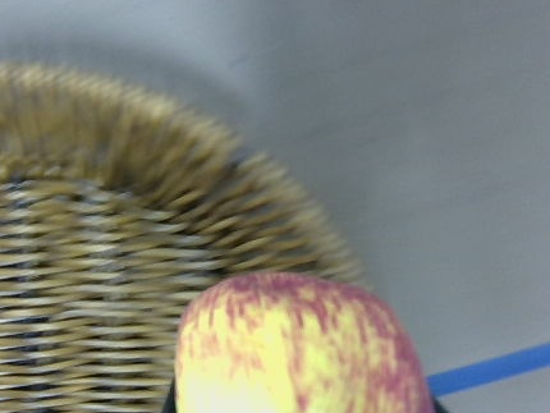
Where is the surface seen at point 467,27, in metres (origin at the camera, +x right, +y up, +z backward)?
(0.070, 0.065, -0.222)

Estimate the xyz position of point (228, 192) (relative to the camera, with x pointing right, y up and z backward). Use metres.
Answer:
(-0.015, 0.005, -0.197)

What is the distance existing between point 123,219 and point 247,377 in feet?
0.384

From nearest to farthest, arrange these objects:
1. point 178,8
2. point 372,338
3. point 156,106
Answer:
point 372,338
point 156,106
point 178,8

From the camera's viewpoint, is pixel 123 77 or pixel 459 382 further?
pixel 459 382

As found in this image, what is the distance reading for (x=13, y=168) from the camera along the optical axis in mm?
206

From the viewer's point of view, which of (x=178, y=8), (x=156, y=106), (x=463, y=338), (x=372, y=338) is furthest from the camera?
(x=463, y=338)

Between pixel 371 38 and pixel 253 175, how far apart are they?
0.239 feet

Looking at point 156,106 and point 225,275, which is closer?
point 156,106

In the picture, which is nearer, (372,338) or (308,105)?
(372,338)

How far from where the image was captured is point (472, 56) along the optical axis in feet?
0.736

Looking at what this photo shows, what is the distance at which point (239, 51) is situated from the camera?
215 millimetres

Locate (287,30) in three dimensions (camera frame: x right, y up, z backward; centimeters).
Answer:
(0.4, 6.4, -21.6)

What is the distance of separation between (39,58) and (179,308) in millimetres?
105

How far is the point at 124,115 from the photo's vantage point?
18.7 centimetres

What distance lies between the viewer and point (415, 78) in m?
0.224

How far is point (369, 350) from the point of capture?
0.393 feet

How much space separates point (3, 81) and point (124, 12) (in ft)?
0.169

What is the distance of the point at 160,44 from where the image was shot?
211mm

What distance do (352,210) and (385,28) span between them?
68mm

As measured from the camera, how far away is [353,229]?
0.232m

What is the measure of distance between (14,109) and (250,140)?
8.1 cm

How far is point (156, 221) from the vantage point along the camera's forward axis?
0.711 feet
